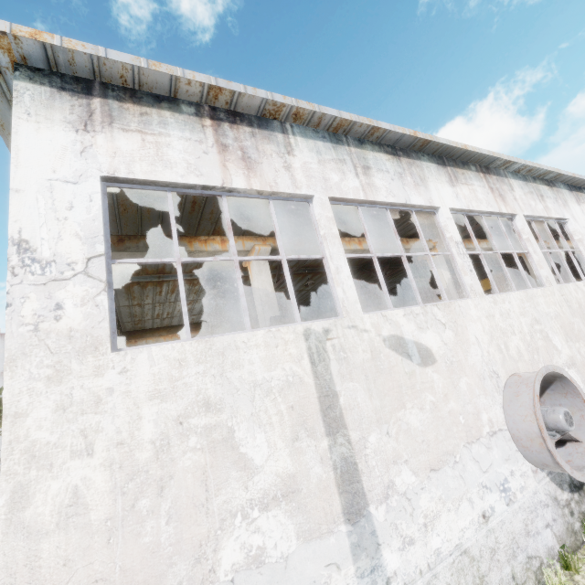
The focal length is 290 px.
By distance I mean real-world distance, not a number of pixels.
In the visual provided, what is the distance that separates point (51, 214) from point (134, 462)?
10.9ft

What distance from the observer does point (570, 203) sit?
494 inches

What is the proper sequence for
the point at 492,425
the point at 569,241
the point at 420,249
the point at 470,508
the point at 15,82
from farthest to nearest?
the point at 569,241
the point at 420,249
the point at 492,425
the point at 470,508
the point at 15,82

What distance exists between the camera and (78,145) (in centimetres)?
433

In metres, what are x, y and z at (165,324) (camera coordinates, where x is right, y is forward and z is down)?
(-8.93, 20.64, 2.23)

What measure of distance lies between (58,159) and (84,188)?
539 millimetres

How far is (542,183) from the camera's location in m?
11.9

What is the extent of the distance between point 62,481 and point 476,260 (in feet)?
92.7

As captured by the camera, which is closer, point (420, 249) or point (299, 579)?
point (299, 579)

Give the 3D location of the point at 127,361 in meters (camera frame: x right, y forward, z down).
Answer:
(-2.07, 3.67, 0.87)

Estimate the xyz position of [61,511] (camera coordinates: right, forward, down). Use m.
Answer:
(-2.36, 2.99, 2.24)

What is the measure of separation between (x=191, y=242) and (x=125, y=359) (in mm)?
4591

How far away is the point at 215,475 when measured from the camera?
3.66 meters

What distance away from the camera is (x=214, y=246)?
7.93 m

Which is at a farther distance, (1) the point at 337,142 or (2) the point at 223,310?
(2) the point at 223,310

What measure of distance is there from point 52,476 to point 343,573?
377 centimetres

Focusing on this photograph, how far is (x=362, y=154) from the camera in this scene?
7.30 meters

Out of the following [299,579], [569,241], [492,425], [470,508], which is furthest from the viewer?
[569,241]

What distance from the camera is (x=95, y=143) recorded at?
14.6 ft

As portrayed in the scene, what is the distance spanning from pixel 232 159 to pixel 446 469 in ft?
22.4

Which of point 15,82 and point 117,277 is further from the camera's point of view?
point 117,277

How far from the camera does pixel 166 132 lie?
199 inches

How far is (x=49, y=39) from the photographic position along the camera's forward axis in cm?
423
